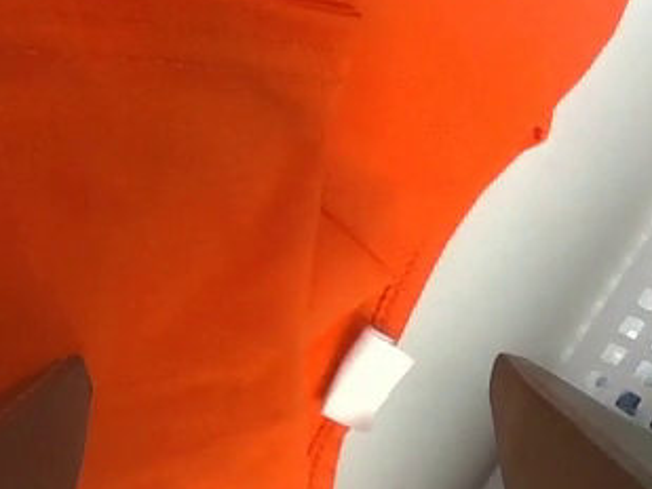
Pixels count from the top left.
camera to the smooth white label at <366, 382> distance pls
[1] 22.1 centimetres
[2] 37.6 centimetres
[1]

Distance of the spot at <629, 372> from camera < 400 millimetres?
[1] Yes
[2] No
[1]

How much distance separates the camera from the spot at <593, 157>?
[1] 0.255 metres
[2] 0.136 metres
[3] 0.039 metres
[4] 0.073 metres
[1]

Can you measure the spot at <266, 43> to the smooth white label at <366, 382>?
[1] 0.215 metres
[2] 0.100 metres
[2]

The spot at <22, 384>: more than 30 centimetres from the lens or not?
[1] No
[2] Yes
[1]

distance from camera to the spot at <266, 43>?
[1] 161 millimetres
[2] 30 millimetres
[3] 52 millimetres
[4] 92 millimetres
[1]

